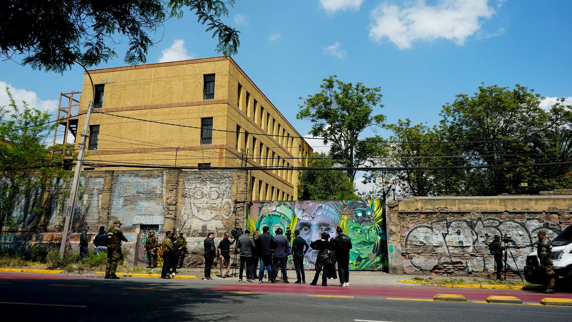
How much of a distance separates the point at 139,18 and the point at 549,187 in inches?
1446

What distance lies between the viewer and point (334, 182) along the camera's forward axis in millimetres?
46312

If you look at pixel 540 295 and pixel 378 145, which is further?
pixel 378 145

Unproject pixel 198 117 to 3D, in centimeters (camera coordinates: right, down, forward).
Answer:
(-707, -351, 3164)

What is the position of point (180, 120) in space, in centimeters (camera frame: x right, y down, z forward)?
(-870, -336, 3209)

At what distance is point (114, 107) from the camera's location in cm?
3378

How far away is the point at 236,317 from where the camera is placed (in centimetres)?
634

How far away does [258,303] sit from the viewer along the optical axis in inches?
306

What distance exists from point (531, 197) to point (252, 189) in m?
22.5

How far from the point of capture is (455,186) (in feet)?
125

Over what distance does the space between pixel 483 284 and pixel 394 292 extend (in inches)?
195

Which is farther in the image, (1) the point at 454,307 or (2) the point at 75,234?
(2) the point at 75,234

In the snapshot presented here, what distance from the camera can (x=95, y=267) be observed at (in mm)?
16562

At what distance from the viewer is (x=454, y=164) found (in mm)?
37812

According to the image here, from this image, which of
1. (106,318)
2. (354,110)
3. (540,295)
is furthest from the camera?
(354,110)

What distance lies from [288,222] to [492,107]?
2540 centimetres

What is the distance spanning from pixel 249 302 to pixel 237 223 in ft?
47.1

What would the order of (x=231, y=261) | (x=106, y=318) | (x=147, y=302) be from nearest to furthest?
(x=106, y=318), (x=147, y=302), (x=231, y=261)

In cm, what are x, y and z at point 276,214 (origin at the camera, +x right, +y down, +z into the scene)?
(-52, 294, 2153)

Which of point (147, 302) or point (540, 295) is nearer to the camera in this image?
point (147, 302)

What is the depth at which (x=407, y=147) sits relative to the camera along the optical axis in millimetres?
41781

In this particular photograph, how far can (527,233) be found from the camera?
17.5 meters

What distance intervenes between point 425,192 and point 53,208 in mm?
33248
